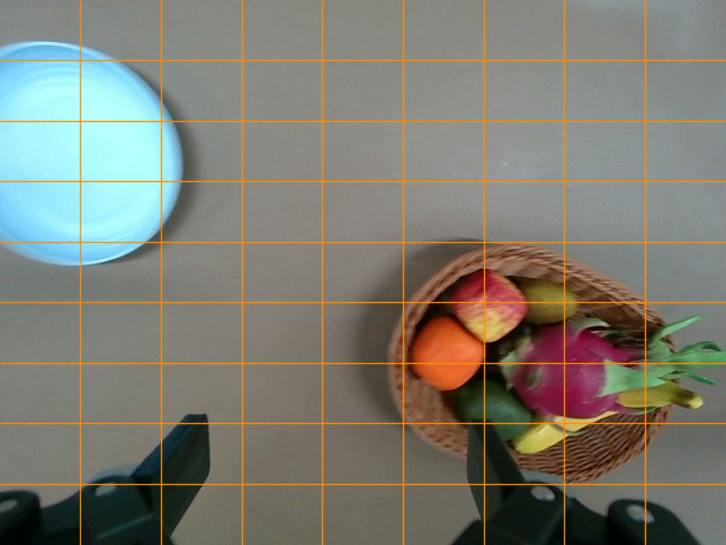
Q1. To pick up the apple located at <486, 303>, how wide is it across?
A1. about 6.8 cm

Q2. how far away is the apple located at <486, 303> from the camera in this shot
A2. about 42.6 cm

